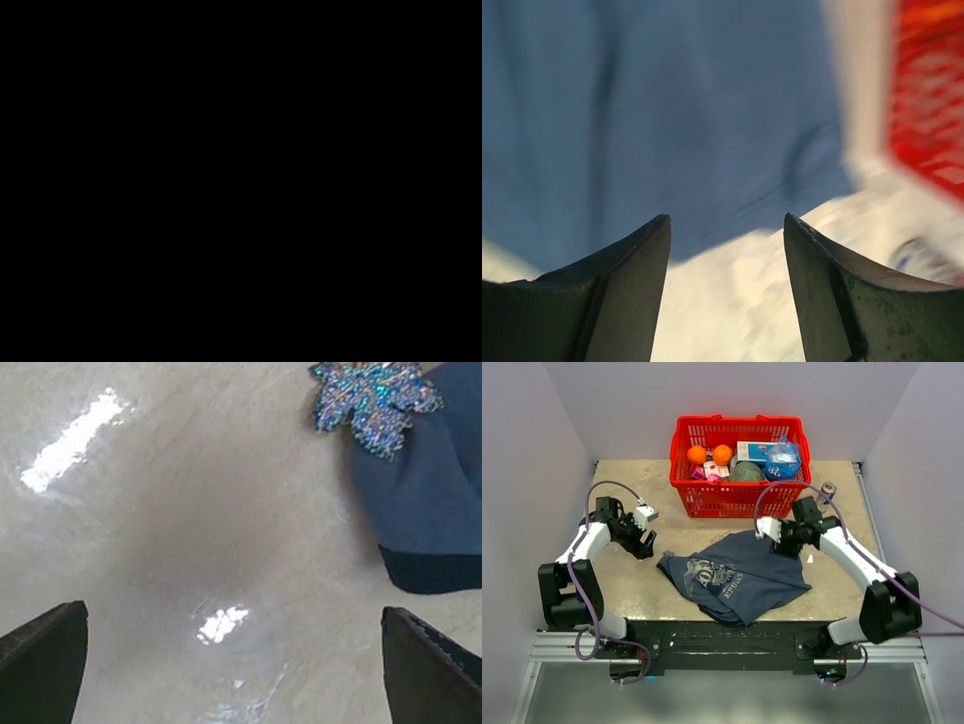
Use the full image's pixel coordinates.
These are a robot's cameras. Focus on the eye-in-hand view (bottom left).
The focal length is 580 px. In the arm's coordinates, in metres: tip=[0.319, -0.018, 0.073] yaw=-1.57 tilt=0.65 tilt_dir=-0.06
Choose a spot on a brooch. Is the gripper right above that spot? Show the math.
Brooch: pixel (375, 405)
Going straight down, the gripper lands at: (230, 556)
Error right in the picture ≈ 0.047 m
Error up in the picture ≈ 0.053 m
Picture right, in the arm's axes = (cos(yaw), sin(yaw)) = (cos(-1.57), sin(-1.57)) = (0.001, -1.000)
Picture up, in the arm's axes = (-sin(yaw), cos(yaw)) = (1.000, 0.001)
Move = error right × picture right + error up × picture up = 0.047 × (0.001, -1.000) + 0.053 × (1.000, 0.001) = (0.053, -0.047) m
New position = tip + move = (0.319, -0.018) + (0.053, -0.047) = (0.372, -0.065) m
Distance to move = √(0.053² + (-0.047)²) = 0.071 m
Lined up (within 0.02 m)? 0.071 ≥ 0.02, so no
